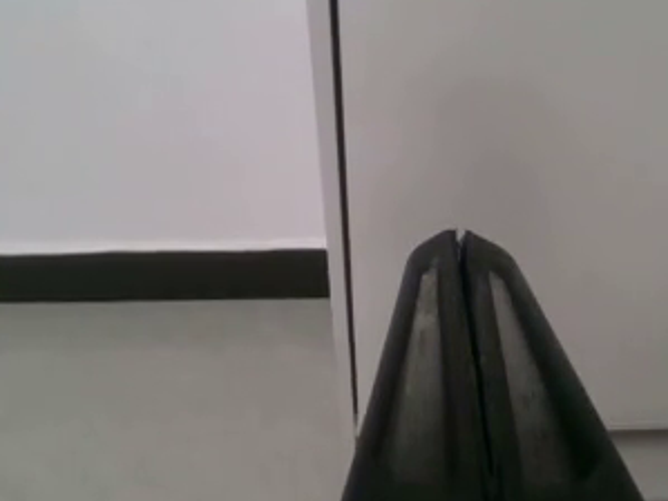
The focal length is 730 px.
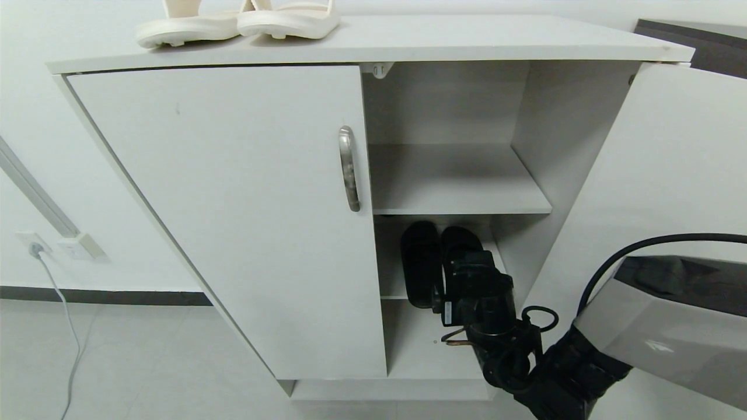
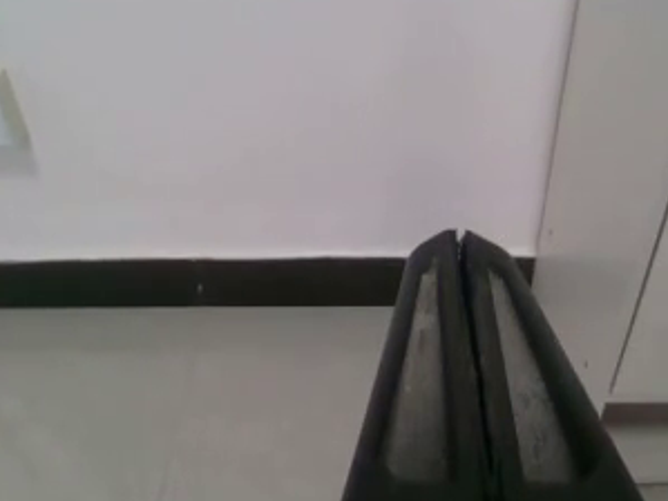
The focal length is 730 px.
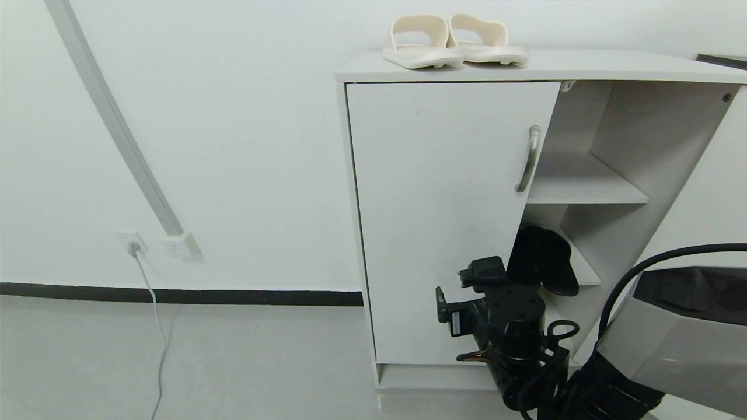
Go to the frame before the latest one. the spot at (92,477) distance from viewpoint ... 59.6 centimeters
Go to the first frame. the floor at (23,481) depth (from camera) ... 55.4 centimeters
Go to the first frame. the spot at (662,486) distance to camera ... 52.1 centimeters
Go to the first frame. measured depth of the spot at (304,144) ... 54.9 centimeters
